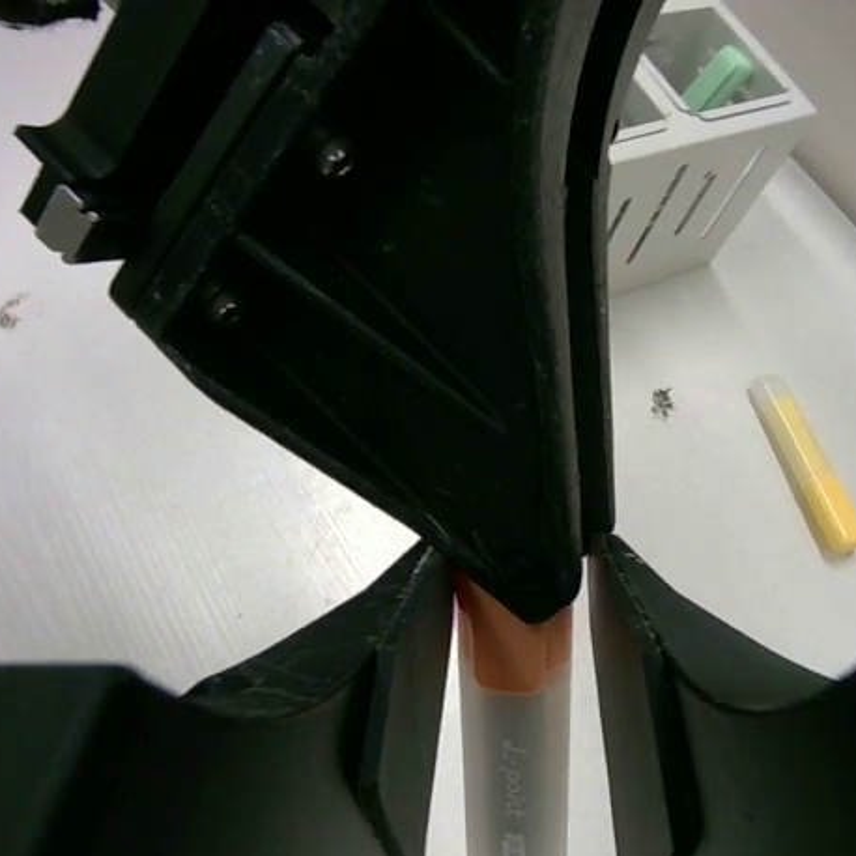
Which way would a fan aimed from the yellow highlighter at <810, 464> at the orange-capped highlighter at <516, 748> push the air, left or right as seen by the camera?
left
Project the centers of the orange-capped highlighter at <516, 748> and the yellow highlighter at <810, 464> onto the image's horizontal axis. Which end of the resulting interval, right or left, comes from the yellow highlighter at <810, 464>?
right
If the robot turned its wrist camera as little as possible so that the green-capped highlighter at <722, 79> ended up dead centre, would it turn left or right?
right
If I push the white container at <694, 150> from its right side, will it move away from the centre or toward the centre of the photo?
toward the centre
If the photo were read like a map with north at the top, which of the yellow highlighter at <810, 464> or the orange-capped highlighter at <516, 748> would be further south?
the orange-capped highlighter
